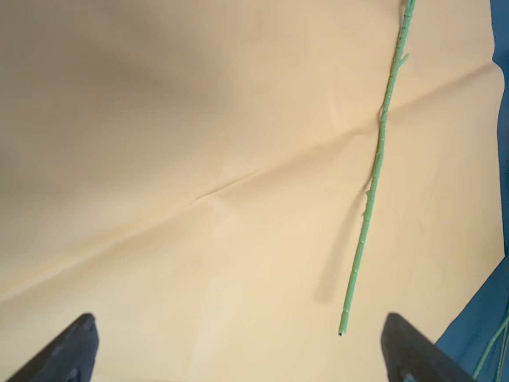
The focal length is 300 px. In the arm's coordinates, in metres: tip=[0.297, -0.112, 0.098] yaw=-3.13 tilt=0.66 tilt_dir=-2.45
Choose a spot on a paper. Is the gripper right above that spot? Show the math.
Paper: at (103, 91)
Where the gripper would land: (155, 251)
Error right in the picture ≈ -0.025 m
Error up in the picture ≈ 0.082 m
Picture right, in the arm's axes = (cos(yaw), sin(yaw)) = (cos(-3.13), sin(-3.13)) = (-1.000, -0.012)
Picture up, in the arm's axes = (-sin(yaw), cos(yaw)) = (0.012, -1.000)
Move = error right × picture right + error up × picture up = -0.025 × (-1.000, -0.012) + 0.082 × (0.012, -1.000) = (0.026, -0.082) m
New position = tip + move = (0.297, -0.112) + (0.026, -0.082) = (0.323, -0.194) m
Length of the move = √(0.026² + (-0.082)²) = 0.086 m
Lined up (within 0.02 m)? 0.086 ≥ 0.02, so no
